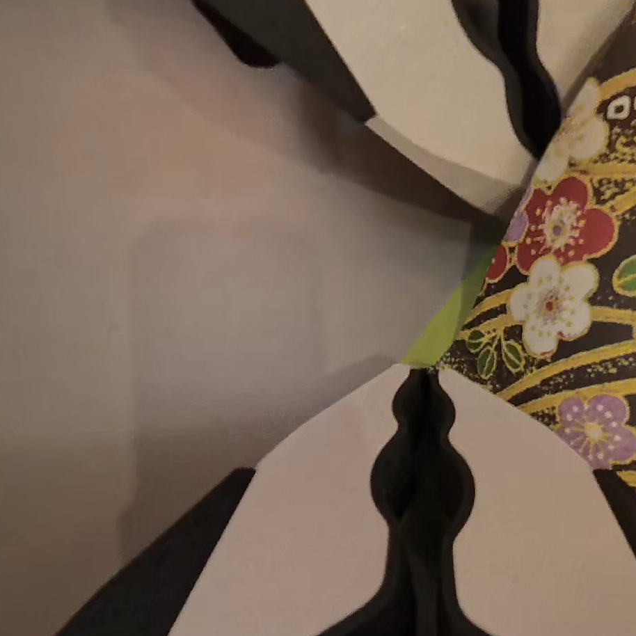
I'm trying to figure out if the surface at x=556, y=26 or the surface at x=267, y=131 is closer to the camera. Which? The surface at x=556, y=26
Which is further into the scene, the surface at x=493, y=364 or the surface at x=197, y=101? The surface at x=197, y=101
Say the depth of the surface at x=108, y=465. 15.8 centimeters
